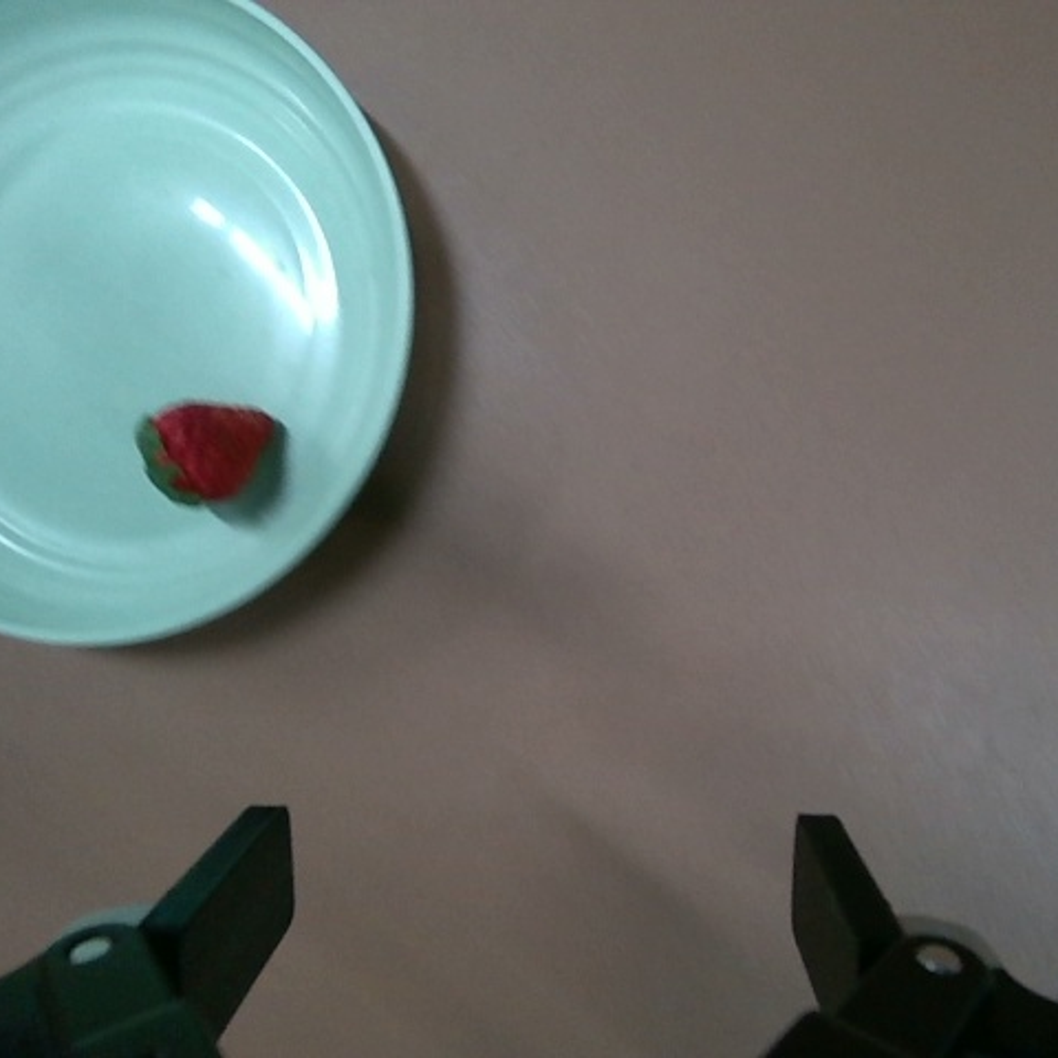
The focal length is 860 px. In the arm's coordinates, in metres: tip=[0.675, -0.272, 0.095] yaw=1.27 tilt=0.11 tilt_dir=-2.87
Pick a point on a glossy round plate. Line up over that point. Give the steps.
Glossy round plate: at (18, 578)
Spot straight below the gripper: (584, 742)
Gap right in the picture ≈ -0.173 m
Gap up in the picture ≈ 0.053 m
Picture right, in the arm's axes = (cos(yaw), sin(yaw)) = (cos(1.27), sin(1.27)) = (0.296, 0.955)
Picture up, in the arm's axes = (-sin(yaw), cos(yaw)) = (-0.955, 0.296)
Move = gap right × picture right + gap up × picture up = -0.173 × (0.296, 0.955) + 0.053 × (-0.955, 0.296) = (-0.102, -0.150) m
New position = tip + move = (0.675, -0.272) + (-0.102, -0.150) = (0.573, -0.422) m
Distance to move = √((-0.102)² + (-0.150)²) = 0.181 m
Lined up already (within 0.02 m)? 0.181 ≥ 0.02, so no
